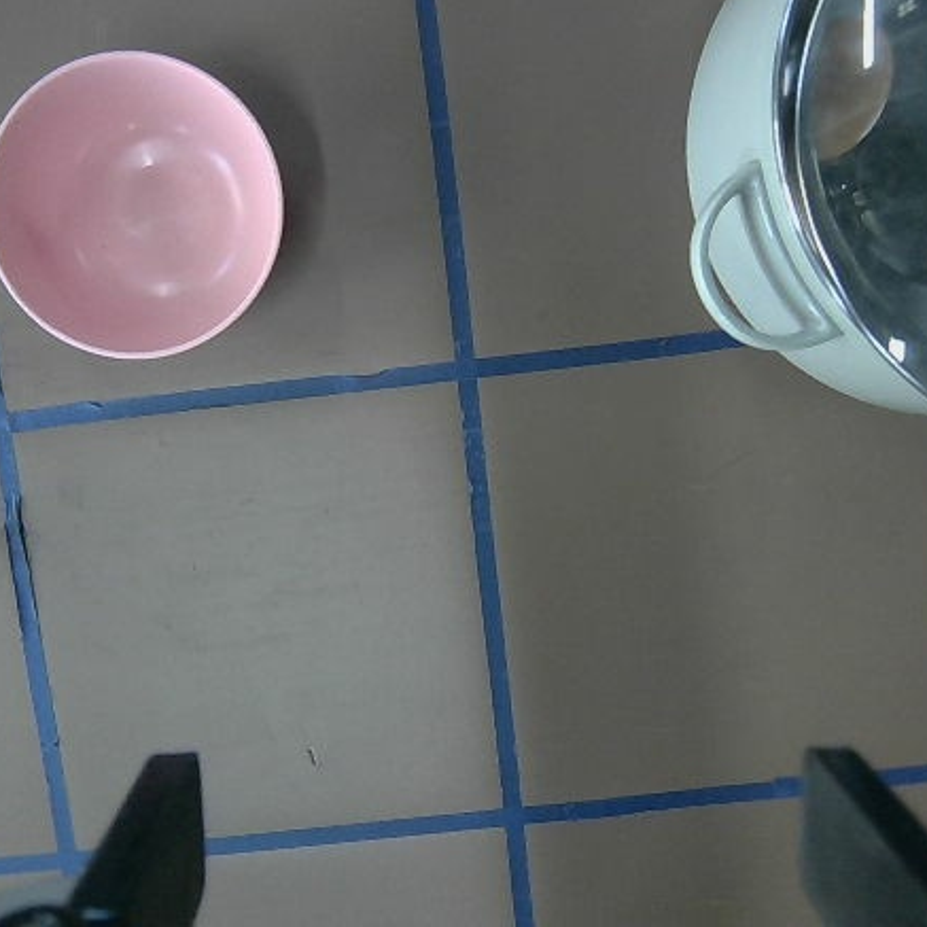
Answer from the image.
How far does the TCP still need to travel forward to reach the level of the small pink bowl seen at (132, 183), in centimeters? Roughly is fine.
34 centimeters
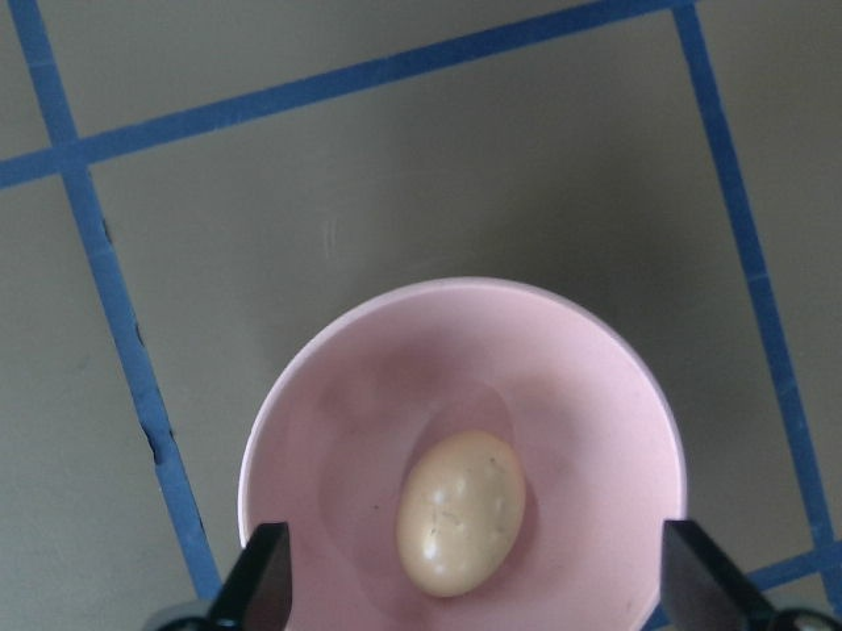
How far does the TCP still need to travel forward to reach the level of the small pink bowl seen at (440, 358), in centimeters? Roughly is fine.
6 centimeters
